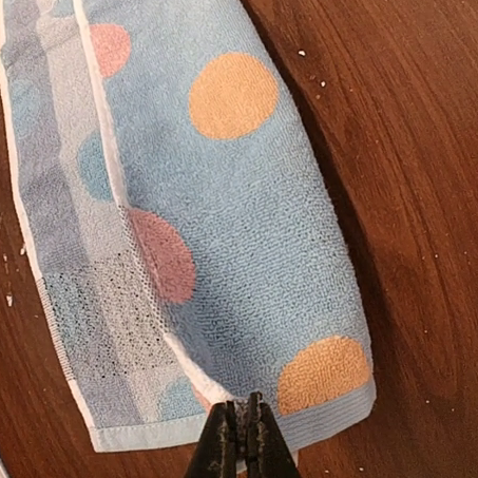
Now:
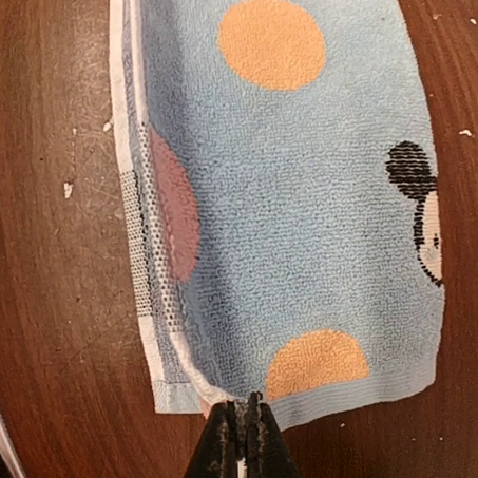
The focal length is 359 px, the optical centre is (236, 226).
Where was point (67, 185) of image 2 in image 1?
[8, 297]
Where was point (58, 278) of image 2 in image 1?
[16, 362]
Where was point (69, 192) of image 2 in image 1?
[10, 302]
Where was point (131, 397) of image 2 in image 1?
[78, 444]
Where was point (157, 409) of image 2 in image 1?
[97, 453]
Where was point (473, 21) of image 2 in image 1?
[301, 53]
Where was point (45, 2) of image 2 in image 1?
out of view
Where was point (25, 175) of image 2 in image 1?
out of view
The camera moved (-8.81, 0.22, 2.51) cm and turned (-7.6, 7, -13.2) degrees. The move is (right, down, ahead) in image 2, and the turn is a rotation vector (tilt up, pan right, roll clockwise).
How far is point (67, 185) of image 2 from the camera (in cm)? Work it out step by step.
Same point in image 1: (8, 297)
Lens distortion: too large to triangulate
Estimated depth: about 13.9 cm
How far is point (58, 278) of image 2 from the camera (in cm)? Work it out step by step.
Same point in image 1: (16, 362)
Lens distortion: too large to triangulate
Estimated depth: about 14.0 cm
